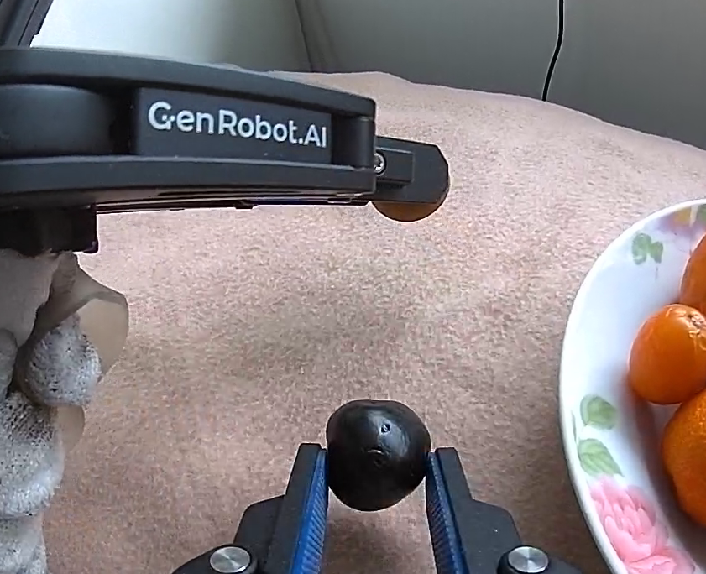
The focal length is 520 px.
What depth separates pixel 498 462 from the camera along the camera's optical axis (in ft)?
0.477

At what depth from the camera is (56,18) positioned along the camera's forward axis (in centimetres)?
28.2

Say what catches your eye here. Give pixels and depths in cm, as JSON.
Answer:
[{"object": "dark plum", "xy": [374, 456], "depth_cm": 11.1}, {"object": "flowered plate", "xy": [599, 440], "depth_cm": 11.5}]

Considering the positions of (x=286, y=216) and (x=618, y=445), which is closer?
(x=618, y=445)

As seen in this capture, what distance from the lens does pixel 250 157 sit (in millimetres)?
70

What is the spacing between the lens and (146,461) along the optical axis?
0.165 metres

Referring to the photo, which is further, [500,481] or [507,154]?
[507,154]

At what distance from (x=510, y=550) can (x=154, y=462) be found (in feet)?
0.437

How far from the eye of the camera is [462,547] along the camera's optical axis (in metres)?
0.078

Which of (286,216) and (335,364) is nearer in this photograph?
(335,364)

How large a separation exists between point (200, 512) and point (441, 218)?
155 millimetres

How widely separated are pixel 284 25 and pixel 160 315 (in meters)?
0.391

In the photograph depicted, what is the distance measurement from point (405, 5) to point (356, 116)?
1.370 ft

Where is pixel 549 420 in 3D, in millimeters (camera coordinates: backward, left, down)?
(-152, -62, 42)

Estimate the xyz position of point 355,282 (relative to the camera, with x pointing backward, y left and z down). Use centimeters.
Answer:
(-21.0, -0.1, -0.2)

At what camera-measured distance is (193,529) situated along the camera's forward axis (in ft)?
0.475

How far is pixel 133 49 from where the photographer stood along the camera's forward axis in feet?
1.143

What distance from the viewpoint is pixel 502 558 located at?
7.3cm
